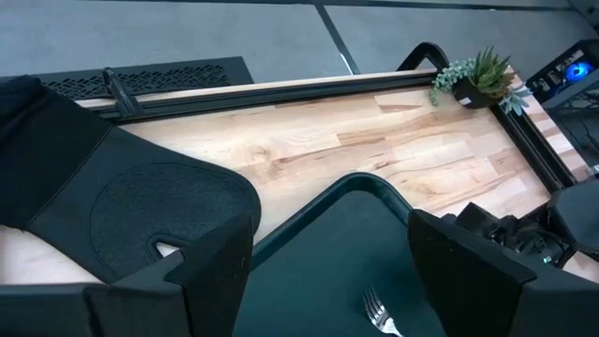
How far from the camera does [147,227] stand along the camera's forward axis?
1.143ft

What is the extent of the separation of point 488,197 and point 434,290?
571mm

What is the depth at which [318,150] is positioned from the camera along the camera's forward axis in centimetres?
48.6

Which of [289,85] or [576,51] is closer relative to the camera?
[289,85]

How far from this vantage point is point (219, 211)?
1.252 ft

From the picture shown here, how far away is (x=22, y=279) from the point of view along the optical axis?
0.302m

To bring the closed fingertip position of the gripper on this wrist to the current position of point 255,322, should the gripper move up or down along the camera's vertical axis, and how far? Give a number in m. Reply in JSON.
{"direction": "down", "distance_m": 0.154}

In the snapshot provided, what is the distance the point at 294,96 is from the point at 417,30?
6.767 feet

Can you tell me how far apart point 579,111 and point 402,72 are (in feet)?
9.765

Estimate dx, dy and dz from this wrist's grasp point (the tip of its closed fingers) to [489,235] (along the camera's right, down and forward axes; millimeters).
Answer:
(191, 50, 215)

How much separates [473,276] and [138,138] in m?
0.413

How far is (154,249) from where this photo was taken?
0.341 meters

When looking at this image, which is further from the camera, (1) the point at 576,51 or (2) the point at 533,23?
(2) the point at 533,23

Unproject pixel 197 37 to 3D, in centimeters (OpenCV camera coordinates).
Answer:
(-48.9, -61.9, 139.8)

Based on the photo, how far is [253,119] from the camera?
0.471m

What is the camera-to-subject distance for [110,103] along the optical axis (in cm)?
40.3

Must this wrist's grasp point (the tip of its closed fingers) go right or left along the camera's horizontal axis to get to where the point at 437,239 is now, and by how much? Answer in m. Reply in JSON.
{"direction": "right", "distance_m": 0.029}

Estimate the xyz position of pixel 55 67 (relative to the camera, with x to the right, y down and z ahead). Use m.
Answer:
(-0.902, -0.379, 1.096)

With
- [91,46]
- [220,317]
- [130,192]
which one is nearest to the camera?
[220,317]

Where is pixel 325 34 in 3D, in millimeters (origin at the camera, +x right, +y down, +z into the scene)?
(134, -802, 1767)

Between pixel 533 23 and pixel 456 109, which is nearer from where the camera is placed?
pixel 456 109

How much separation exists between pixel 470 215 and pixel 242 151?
1.018ft

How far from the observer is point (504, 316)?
62mm

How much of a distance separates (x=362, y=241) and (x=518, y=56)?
9.659 ft

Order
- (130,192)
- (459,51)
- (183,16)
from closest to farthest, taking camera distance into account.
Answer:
1. (130,192)
2. (183,16)
3. (459,51)

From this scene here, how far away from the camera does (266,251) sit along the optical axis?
0.376 meters

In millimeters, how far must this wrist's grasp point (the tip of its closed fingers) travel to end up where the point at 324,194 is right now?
325
